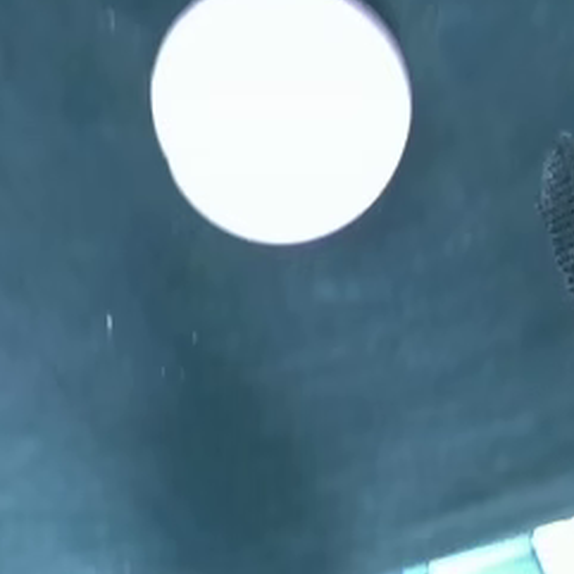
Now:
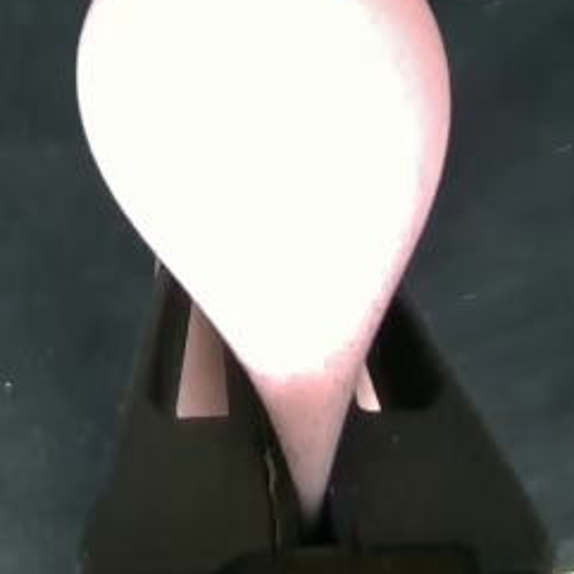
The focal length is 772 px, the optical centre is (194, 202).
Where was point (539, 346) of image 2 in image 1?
[506, 286]
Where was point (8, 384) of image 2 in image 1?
[110, 316]
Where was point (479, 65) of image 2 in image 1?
[434, 63]
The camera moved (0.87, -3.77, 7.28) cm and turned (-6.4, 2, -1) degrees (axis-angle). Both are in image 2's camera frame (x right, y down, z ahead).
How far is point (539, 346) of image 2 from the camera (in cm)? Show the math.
Same point in image 1: (506, 286)
Lens distortion: small
With the camera's turn undone = (506, 286) rotated by (6.4, -2, 1) degrees = (473, 204)
Parallax in y = 204 - 346 = -142 px
Pixels from centre = 204 - 202 = 2 px
Depth = (focal length * move down - pixels from centre * move ahead) / parallax = (772 * (-3.77) - 2 * 7.28) / (-142) = (-2910.44 - 14.56) / (-142) = -2925 / (-142) = 20.6 cm
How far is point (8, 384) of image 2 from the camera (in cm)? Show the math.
Same point in image 1: (110, 316)
Lens distortion: small
With the camera's turn undone = (110, 316) rotated by (6.4, -2, 1) degrees = (82, 228)
Parallax in y = 228 - 384 = -156 px
Pixels from centre = 228 - 202 = 26 px
Depth = (focal length * move down - pixels from centre * move ahead) / parallax = (772 * (-3.77) - 26 * 7.28) / (-156) = (-2910.44 - 189.28) / (-156) = -3099.72 / (-156) = 19.9 cm
